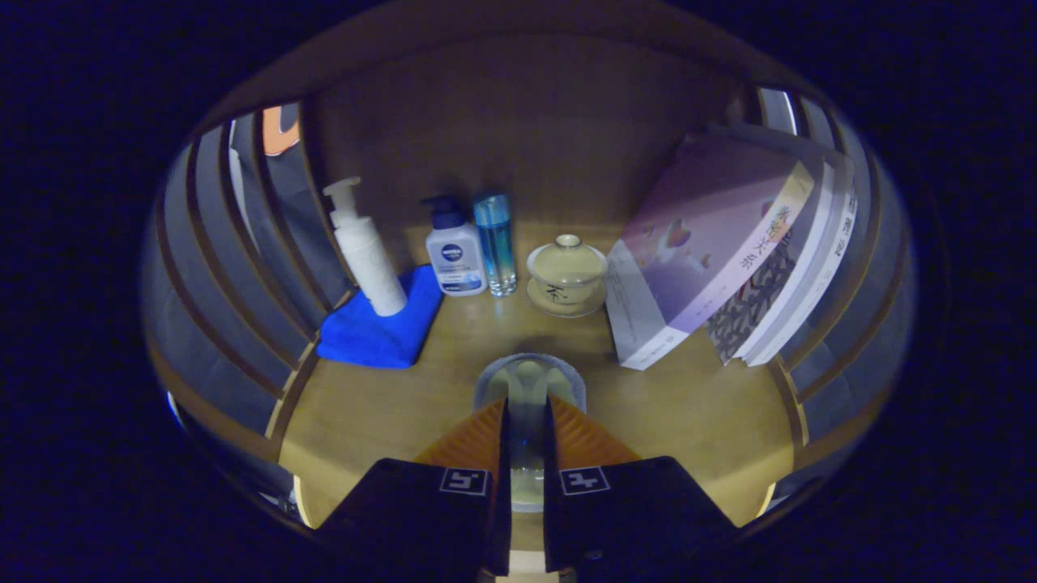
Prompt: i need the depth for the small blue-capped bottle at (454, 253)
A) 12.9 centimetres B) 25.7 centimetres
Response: B

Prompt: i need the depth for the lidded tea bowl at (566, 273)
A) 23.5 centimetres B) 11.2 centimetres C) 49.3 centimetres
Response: A

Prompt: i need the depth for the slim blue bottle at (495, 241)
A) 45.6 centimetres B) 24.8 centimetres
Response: B

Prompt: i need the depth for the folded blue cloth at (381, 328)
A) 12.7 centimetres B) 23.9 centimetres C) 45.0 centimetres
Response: B

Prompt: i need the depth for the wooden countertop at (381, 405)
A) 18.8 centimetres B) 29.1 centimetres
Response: A

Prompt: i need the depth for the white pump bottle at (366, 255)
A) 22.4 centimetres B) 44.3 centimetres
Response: A

